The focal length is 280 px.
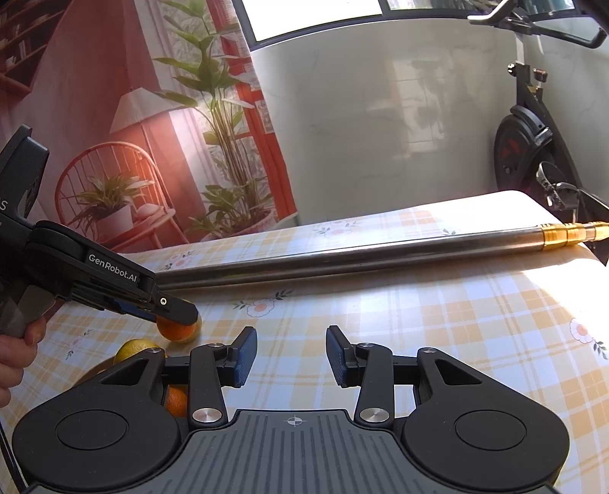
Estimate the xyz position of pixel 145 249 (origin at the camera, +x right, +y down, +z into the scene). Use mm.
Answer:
(-542, -61, 953)

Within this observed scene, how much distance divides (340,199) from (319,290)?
1.17m

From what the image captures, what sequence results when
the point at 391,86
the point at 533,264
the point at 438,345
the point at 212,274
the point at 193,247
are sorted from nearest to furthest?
the point at 438,345
the point at 533,264
the point at 212,274
the point at 193,247
the point at 391,86

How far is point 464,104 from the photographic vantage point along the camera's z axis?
97.8 cm

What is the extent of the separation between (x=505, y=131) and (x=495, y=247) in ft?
3.31

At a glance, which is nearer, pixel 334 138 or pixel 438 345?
pixel 438 345

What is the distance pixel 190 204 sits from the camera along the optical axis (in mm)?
1006

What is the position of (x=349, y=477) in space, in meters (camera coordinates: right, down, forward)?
(0.010, 0.038, 0.040)

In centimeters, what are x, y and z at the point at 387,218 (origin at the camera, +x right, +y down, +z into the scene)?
(14.0, -6.9, 39.8)

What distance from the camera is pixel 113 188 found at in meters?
0.82

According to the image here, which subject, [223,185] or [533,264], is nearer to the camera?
[533,264]

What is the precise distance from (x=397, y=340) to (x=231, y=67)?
1110 millimetres

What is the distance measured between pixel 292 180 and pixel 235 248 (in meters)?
0.99

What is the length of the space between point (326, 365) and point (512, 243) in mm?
234

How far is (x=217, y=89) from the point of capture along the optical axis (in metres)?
0.89

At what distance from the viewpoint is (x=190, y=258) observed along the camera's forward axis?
1.541ft

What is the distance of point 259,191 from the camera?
3.721ft

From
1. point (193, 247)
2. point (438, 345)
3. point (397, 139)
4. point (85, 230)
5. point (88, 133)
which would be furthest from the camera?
point (397, 139)

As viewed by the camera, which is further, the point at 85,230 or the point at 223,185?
the point at 223,185

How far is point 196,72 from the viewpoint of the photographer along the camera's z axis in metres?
0.82

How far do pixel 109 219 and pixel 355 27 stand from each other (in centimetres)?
128.0

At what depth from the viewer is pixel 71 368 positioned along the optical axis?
11.51 inches

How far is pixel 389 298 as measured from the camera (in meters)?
0.26
